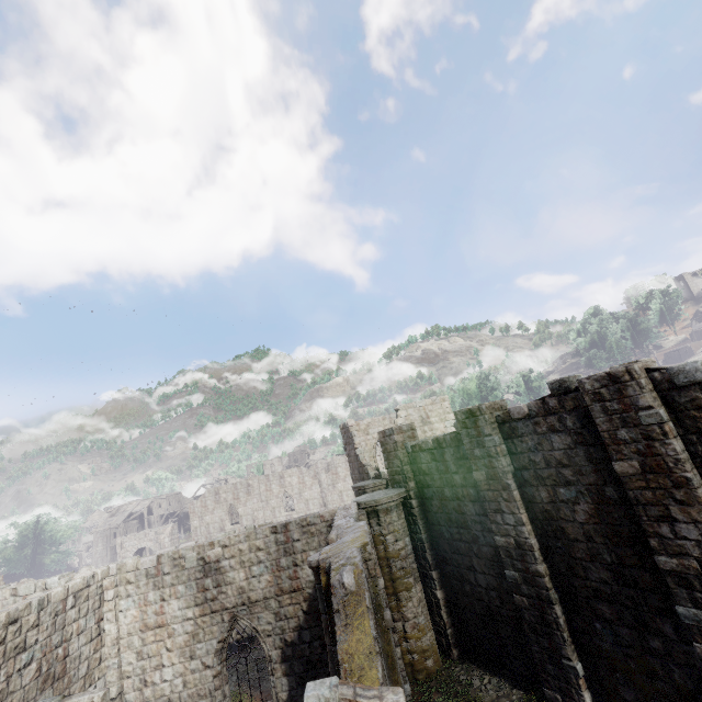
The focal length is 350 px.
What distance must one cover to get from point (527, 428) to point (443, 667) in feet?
31.7

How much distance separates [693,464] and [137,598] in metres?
17.4

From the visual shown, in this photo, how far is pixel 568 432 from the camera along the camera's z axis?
942 cm

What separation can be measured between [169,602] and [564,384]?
1530cm

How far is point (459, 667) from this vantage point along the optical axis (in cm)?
1251

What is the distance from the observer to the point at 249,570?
42.8 feet

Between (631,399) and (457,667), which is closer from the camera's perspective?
(631,399)

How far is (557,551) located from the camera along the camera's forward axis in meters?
9.84

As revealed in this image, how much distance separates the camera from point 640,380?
7730 millimetres

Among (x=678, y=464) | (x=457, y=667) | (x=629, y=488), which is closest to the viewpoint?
(x=678, y=464)

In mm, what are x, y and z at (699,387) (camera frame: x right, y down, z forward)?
(7170, 757, 7227)

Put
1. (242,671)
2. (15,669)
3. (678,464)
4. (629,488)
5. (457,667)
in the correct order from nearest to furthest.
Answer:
(678,464) → (629,488) → (15,669) → (457,667) → (242,671)

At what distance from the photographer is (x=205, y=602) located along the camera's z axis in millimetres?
12820

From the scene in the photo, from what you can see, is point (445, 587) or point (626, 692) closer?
point (626, 692)

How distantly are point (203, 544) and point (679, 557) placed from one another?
14227 millimetres

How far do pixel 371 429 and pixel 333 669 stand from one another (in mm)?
19299

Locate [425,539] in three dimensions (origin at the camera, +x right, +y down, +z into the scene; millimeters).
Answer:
(2950, 7495, 13984)

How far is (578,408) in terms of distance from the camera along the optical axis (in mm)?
9188

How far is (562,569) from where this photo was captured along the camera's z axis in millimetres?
9766

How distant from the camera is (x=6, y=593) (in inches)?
520

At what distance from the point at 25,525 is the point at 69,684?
65.0m

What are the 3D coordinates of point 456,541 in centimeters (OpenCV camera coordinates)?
(392, 705, 1300)

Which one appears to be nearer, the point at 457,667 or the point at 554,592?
the point at 554,592
